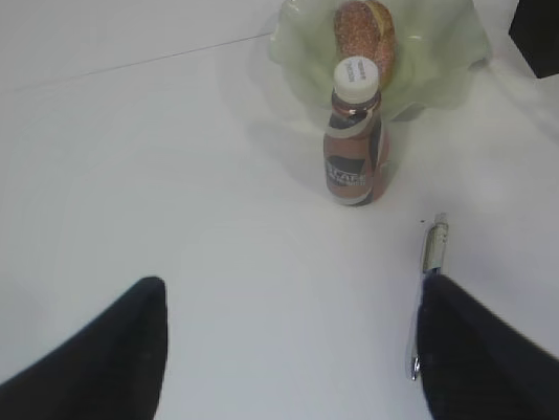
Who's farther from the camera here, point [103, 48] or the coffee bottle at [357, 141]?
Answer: Point [103, 48].
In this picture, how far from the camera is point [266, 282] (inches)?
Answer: 18.4 inches.
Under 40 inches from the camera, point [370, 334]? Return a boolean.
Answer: True
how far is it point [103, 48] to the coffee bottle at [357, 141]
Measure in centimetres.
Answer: 39.0 centimetres.
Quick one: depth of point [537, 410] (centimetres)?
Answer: 7.0 centimetres.
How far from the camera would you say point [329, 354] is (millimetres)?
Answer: 434 millimetres.
